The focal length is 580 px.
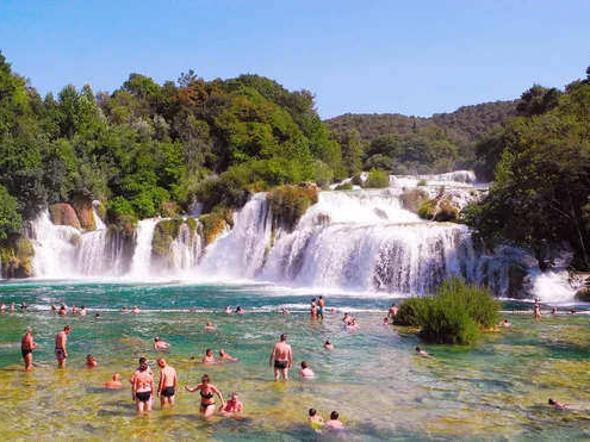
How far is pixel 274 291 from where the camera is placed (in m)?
31.6

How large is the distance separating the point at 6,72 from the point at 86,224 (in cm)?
1493

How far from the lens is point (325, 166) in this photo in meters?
58.7

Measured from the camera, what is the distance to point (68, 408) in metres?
11.0

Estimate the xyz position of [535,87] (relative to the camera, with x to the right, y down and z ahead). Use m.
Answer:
(27.79, -15.42, 67.49)

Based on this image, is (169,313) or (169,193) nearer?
(169,313)

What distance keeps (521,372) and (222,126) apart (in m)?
47.9

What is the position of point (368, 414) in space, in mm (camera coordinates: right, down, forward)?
(1371, 3590, 10777)

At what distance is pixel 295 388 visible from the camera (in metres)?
12.6

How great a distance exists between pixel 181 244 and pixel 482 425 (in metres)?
32.7

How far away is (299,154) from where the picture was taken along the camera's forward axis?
54.9 meters

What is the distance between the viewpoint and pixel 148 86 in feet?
246

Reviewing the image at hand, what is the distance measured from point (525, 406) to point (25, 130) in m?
39.2

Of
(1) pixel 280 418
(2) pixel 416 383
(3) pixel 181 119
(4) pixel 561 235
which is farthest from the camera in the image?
(3) pixel 181 119

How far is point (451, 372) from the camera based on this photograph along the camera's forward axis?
13970mm

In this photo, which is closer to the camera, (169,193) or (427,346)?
(427,346)

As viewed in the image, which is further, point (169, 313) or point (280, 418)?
point (169, 313)

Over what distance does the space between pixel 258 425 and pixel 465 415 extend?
150 inches

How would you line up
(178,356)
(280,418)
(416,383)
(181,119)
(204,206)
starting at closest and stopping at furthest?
(280,418) < (416,383) < (178,356) < (204,206) < (181,119)

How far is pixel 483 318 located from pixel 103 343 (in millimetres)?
12318

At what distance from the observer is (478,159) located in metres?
75.3

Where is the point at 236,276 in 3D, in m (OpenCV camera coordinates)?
(-3.98, 3.81, 39.19)

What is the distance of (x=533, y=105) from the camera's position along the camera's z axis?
63027 mm
